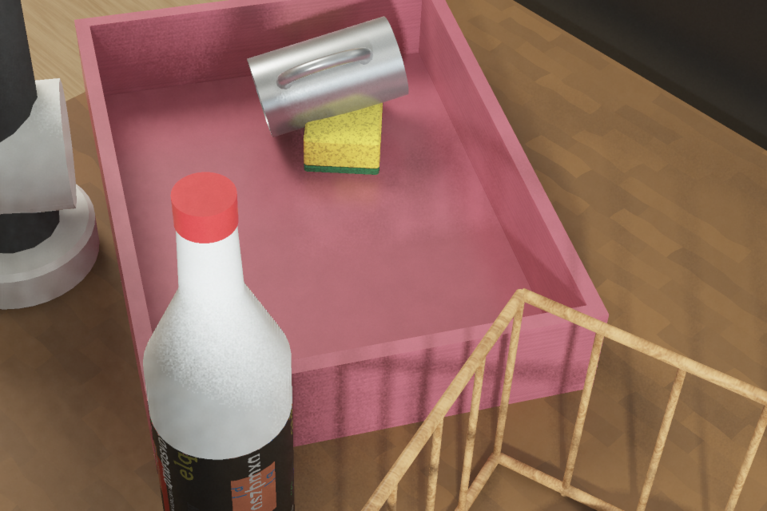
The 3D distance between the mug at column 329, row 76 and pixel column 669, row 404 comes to 41cm.
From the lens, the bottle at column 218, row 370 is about 66cm away.
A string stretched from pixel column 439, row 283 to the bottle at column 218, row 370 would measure 36cm.
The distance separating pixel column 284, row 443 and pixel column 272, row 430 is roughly 2cm.
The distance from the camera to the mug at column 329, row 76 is 104cm.
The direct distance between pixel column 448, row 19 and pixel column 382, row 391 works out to 37cm.
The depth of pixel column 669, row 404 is 76cm.
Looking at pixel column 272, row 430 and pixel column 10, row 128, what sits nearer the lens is pixel column 272, row 430.
